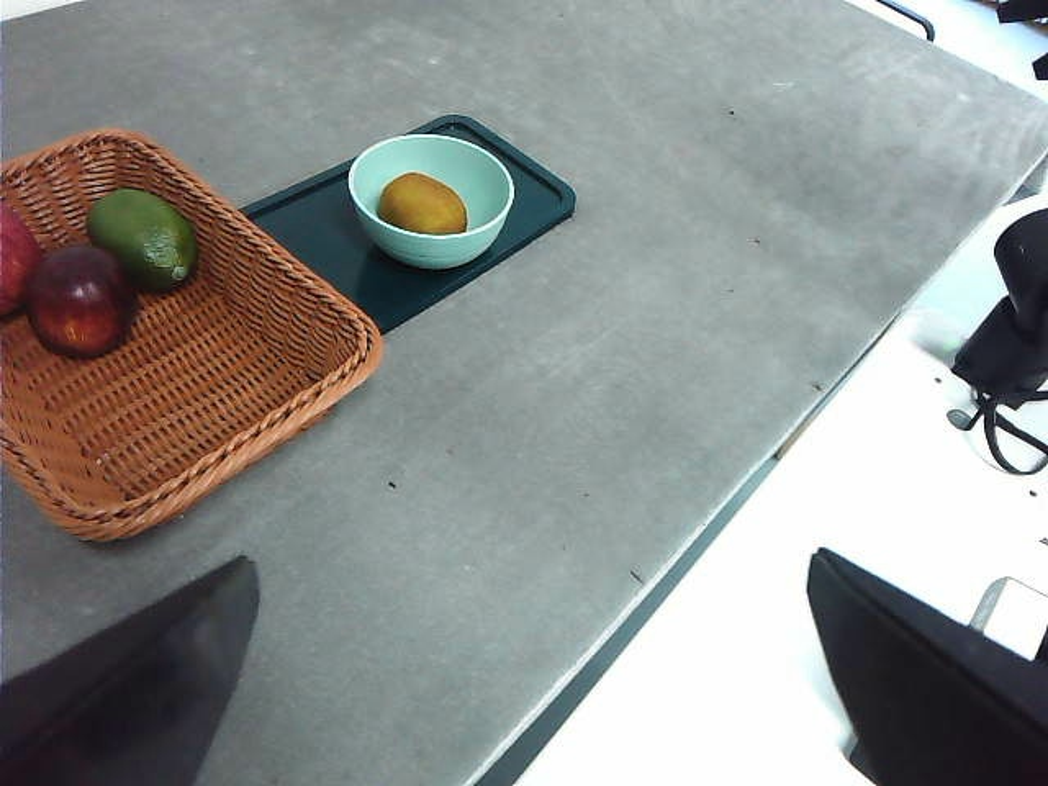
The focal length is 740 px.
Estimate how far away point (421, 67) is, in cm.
74.5
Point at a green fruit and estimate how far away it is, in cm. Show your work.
Pixel: (146, 238)
Edges: (106, 196), (186, 278)
Size in the image = √((186 − 106)² + (278 − 196)²) = 115 px
Actual size ≈ 7.3 cm
Depth = focal length × actual size ÷ size in the image = 740 × 7.3 ÷ 115 = 47.0 cm
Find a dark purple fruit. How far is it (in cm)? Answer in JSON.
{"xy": [77, 300], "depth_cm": 43.4}
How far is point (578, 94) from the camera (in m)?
0.75
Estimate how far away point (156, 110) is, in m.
0.65
